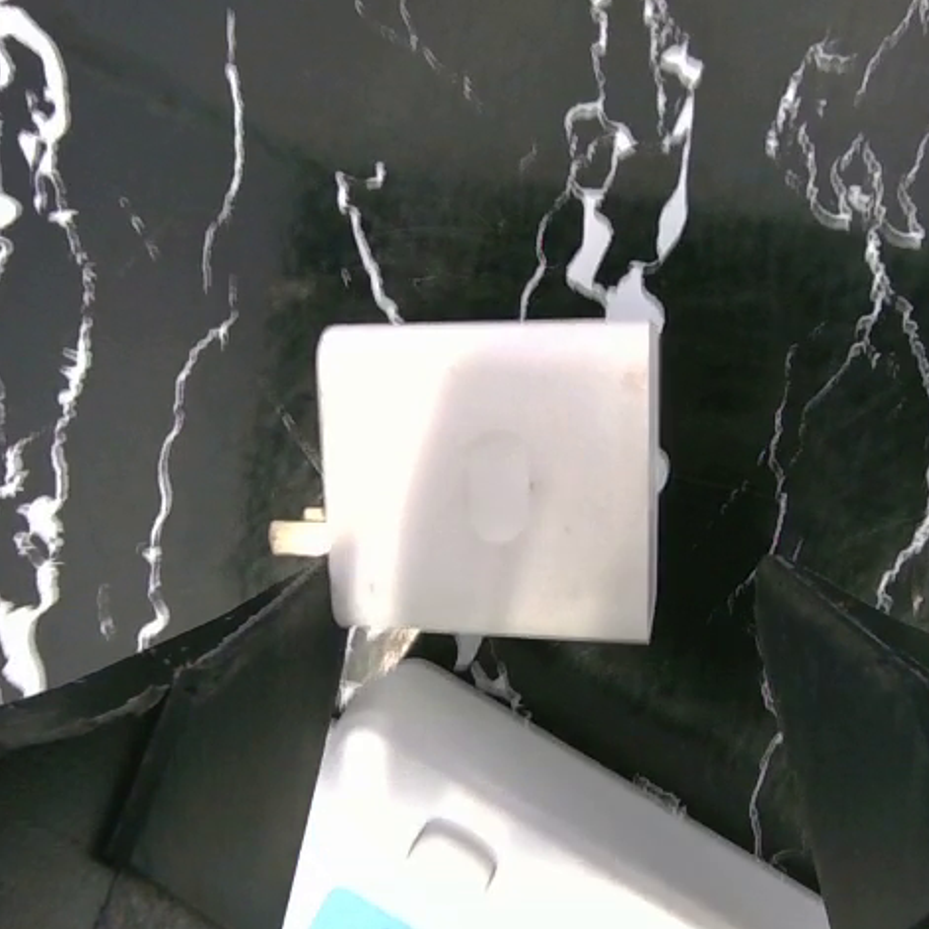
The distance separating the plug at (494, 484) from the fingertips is 0.031 m.
